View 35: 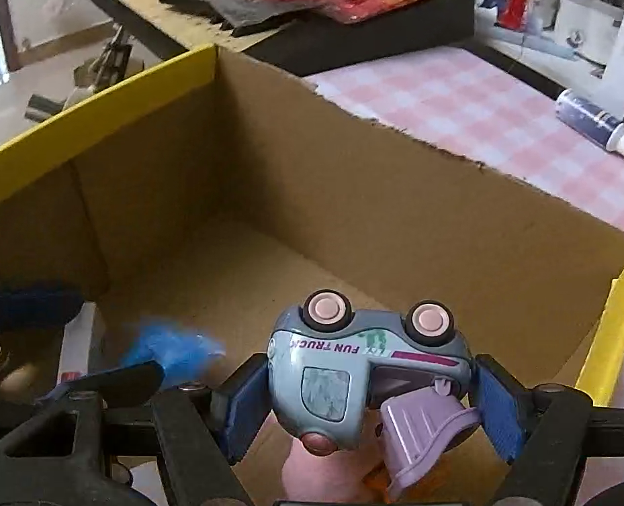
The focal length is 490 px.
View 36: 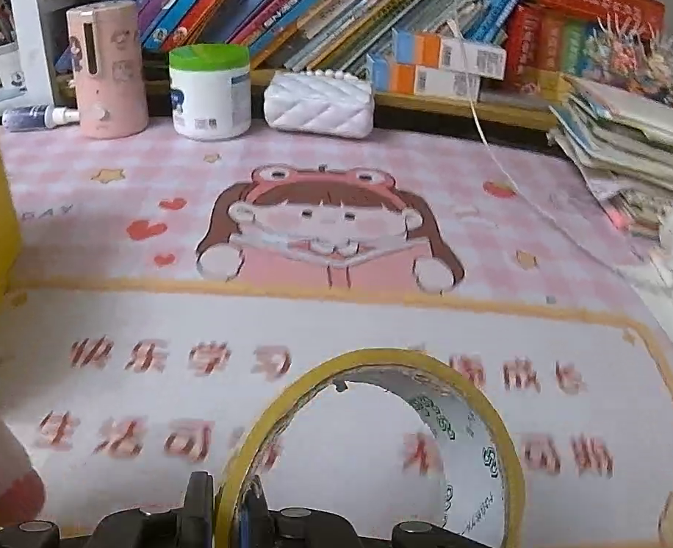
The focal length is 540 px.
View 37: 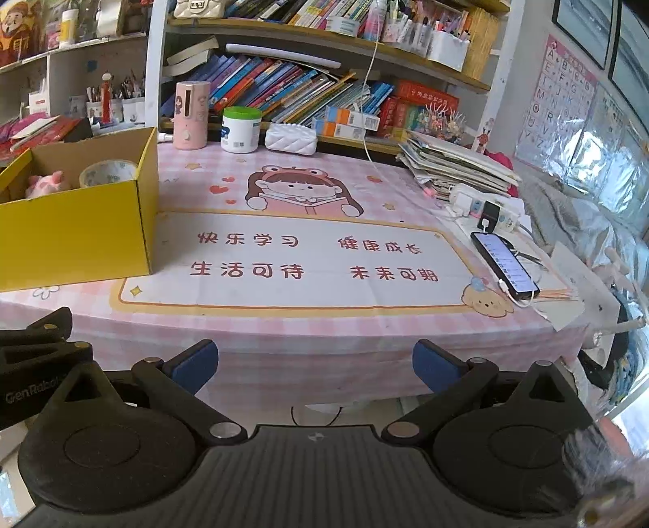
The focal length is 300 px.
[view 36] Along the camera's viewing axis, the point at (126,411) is 27.5 centimetres out.
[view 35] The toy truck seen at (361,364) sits 12.1 centimetres from the camera.
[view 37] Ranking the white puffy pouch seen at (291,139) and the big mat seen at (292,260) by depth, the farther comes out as the white puffy pouch.
